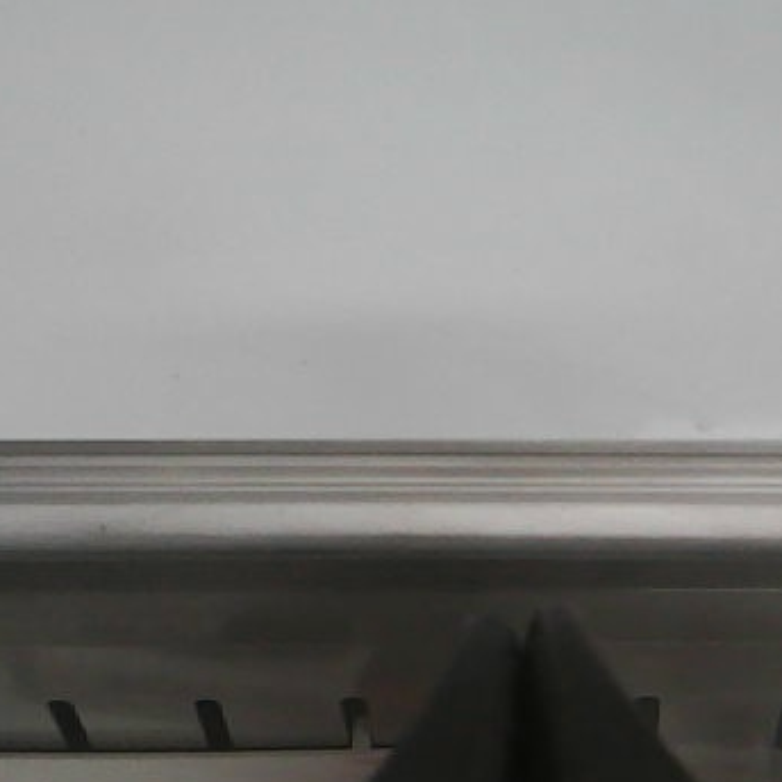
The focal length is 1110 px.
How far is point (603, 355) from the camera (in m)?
0.198
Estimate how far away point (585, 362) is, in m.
0.198
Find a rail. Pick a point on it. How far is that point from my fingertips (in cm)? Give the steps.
Where the fingertips would meet: pixel (540, 692), depth ≈ 11.7 cm
Rail: pixel (480, 494), depth ≈ 19.5 cm
Ahead = object depth - fingertip depth = 19.5 - 11.7 = 7.8 cm
Right of the fingertips ≈ -1.0 cm
Down from the fingertips ≈ -1.3 cm
Total distance = sqrt(ahead^2 + right^2 + down^2) = sqrt(7.8^2 + (-1.0)^2 + (-1.3)^2) = 8.0 cm
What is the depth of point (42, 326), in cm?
20.2
